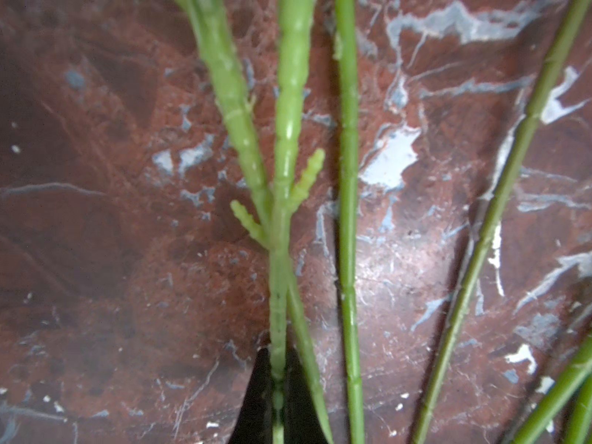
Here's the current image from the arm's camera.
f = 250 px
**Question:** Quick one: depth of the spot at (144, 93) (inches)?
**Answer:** 2.7 inches

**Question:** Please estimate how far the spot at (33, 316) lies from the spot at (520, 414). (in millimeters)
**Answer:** 205 millimeters

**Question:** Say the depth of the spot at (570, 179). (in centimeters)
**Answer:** 9.2 centimeters

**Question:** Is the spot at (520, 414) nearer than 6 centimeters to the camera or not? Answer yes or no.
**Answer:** No

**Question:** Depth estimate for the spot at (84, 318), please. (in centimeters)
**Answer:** 8.4 centimeters

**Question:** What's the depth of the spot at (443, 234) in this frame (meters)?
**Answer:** 0.092 meters

